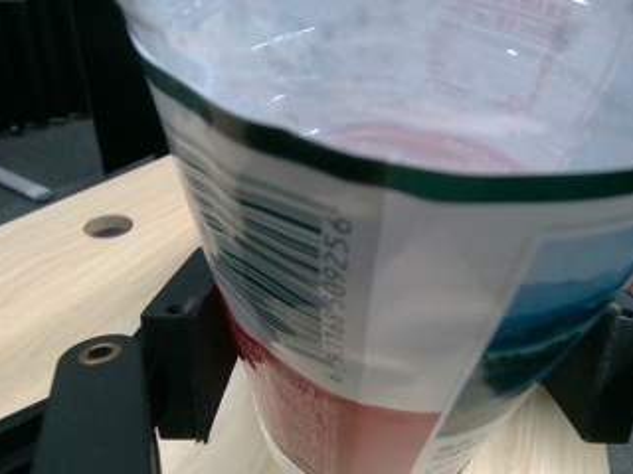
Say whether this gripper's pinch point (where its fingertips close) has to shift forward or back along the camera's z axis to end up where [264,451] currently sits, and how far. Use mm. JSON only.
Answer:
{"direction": "forward", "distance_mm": 176}

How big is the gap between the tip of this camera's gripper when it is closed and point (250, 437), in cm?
23.4

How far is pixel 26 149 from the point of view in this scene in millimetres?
1989

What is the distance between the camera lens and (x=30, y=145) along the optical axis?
2019 mm

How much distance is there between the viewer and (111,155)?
1.569 metres

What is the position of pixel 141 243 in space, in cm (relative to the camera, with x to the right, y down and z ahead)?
(-18.6, 0.7, 46.6)

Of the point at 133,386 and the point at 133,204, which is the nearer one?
the point at 133,386

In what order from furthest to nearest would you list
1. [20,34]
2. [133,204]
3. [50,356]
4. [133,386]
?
[20,34]
[133,204]
[50,356]
[133,386]

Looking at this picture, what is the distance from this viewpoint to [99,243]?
458 mm

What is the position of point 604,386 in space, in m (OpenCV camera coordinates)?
(0.049, 0.026, 0.070)

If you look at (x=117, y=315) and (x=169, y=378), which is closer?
(x=169, y=378)

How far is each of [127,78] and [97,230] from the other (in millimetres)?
1175

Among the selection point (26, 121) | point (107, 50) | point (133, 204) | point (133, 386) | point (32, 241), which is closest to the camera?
point (133, 386)

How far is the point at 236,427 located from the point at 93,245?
264mm

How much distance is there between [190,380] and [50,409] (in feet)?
0.070

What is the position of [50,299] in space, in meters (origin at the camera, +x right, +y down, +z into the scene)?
(-0.233, 0.055, 0.384)

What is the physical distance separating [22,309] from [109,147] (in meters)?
1.332

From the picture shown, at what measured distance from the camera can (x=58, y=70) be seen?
210.6 centimetres

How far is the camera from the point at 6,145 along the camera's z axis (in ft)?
6.547

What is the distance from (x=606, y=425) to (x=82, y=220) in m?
0.526

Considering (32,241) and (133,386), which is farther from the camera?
(32,241)

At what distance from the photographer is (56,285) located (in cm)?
40.1

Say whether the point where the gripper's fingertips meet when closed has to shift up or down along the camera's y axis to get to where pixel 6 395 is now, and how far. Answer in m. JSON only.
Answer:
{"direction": "down", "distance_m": 0.104}

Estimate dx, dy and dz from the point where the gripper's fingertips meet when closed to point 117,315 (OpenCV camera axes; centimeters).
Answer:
(-18.7, 6.1, 26.6)

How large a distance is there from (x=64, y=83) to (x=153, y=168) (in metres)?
1.955

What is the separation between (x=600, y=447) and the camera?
31.2 cm

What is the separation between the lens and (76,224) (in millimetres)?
485
